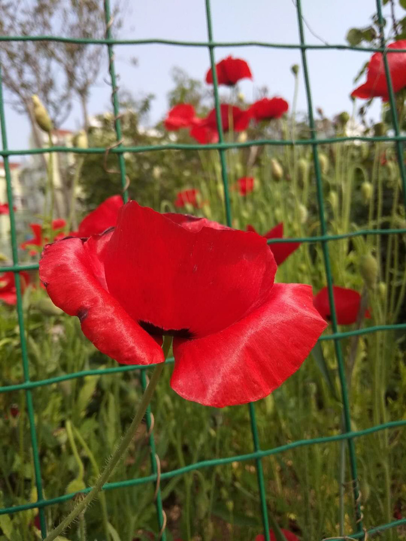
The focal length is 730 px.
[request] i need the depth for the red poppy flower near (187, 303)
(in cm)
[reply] Depth: 22 centimeters.
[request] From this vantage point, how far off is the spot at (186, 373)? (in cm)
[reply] Roughly 22 centimeters.
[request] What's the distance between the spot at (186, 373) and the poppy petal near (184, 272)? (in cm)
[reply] Approximately 3 centimeters.
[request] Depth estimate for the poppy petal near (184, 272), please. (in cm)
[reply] 22 centimeters from the camera.
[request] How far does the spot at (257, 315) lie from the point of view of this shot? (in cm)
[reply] Estimated at 23 centimeters.
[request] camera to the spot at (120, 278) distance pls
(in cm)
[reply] Around 22 centimeters.
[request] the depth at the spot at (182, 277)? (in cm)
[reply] Looks like 22 centimeters.
